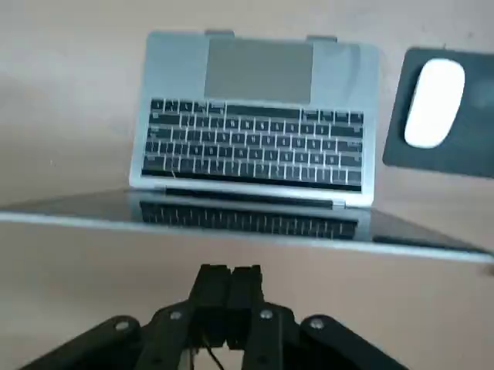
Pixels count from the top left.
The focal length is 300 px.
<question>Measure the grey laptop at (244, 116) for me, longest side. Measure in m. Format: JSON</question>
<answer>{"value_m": 0.302}</answer>
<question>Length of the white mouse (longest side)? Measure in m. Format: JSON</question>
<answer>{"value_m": 0.114}</answer>
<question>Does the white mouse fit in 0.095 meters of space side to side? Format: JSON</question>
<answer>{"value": true}</answer>
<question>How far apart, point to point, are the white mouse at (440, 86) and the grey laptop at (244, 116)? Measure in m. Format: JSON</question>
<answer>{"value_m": 0.258}</answer>
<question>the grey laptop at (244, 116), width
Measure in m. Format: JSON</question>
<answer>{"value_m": 0.202}</answer>
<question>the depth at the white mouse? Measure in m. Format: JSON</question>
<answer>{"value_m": 0.384}</answer>
